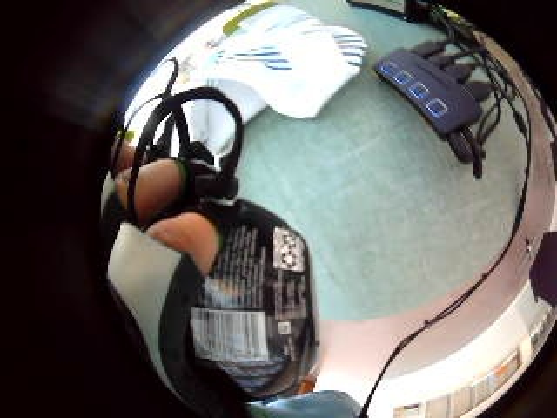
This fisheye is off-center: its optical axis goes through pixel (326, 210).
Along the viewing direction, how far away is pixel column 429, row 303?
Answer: From the viewpoint of this photo, pixel column 429, row 303 is 4.9 inches away.
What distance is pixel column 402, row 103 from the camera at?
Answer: The camera's distance to pixel column 402, row 103 comes out to 3.6 inches.
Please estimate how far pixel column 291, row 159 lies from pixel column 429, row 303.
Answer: The straight-line distance between pixel column 291, row 159 and pixel column 429, row 303 is 9.7 inches.
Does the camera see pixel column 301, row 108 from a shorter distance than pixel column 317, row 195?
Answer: Yes
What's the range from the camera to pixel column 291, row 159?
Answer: The camera's distance to pixel column 291, row 159 comes out to 5.8 inches.
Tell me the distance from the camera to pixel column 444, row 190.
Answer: The distance from the camera to pixel column 444, row 190 is 3.8 inches.
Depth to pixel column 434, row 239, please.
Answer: In camera coordinates, pixel column 434, row 239 has a depth of 4.3 inches.
